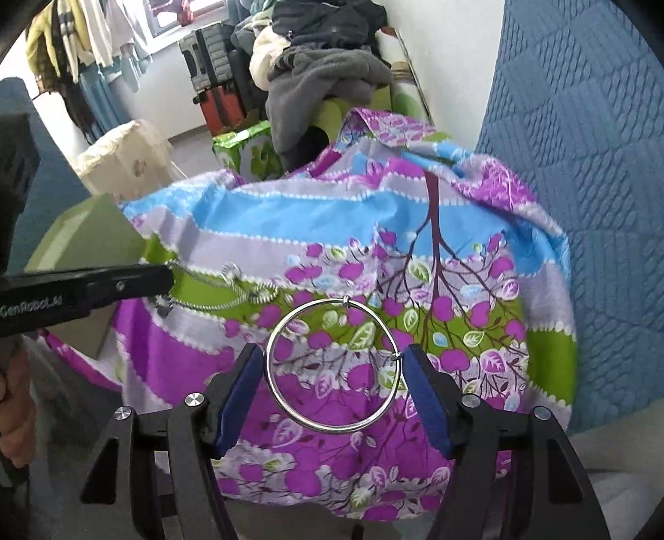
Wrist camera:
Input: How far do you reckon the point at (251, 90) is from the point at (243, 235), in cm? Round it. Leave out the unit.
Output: 125
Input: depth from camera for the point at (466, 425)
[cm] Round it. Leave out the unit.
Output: 6
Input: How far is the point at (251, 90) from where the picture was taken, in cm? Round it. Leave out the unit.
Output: 109
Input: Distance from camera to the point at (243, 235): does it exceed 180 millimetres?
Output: yes
